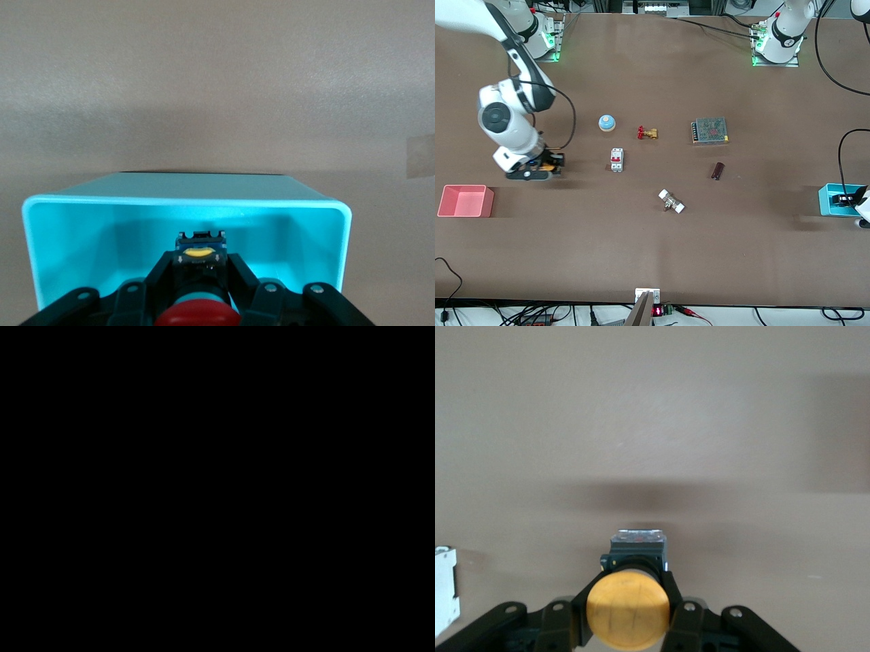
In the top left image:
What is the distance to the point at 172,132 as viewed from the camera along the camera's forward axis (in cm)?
17.5

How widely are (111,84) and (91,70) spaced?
1.5 centimetres

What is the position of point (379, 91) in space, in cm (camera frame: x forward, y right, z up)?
(16.8, 10.3, 4.8)

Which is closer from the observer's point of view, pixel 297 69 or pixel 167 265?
pixel 167 265

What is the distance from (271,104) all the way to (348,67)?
53 millimetres

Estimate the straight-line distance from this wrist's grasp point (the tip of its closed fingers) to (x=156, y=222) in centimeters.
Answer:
4.7

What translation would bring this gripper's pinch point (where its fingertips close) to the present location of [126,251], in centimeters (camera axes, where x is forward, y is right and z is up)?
(2.8, -5.8, -0.1)

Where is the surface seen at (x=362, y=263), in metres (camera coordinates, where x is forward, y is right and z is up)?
(0.195, 0.107, -0.073)

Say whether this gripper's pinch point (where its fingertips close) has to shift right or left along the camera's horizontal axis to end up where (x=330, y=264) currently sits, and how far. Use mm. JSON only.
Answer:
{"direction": "right", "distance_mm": 64}

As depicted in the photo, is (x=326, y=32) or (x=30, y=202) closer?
(x=30, y=202)

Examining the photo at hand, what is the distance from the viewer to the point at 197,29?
161 millimetres

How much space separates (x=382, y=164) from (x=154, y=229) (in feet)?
0.542

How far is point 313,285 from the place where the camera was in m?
0.107

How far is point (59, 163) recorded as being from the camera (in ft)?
0.591

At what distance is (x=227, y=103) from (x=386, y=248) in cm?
15.8

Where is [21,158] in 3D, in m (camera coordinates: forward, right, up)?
(0.180, -0.137, 0.005)

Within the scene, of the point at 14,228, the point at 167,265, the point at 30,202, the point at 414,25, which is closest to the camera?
the point at 30,202

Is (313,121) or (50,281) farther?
(313,121)

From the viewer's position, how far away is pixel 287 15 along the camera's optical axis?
0.159 metres

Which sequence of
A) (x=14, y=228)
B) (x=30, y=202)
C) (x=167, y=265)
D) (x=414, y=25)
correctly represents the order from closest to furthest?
1. (x=30, y=202)
2. (x=167, y=265)
3. (x=414, y=25)
4. (x=14, y=228)

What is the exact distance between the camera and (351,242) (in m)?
0.192

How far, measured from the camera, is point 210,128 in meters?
0.174

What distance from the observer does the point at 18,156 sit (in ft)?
0.589

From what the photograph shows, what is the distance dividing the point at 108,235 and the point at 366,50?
0.207 metres

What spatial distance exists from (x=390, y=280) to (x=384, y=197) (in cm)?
6.8

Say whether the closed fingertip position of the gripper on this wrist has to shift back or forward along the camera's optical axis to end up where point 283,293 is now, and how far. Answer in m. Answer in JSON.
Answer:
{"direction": "back", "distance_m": 0.056}

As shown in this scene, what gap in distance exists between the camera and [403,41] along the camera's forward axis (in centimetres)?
16.2
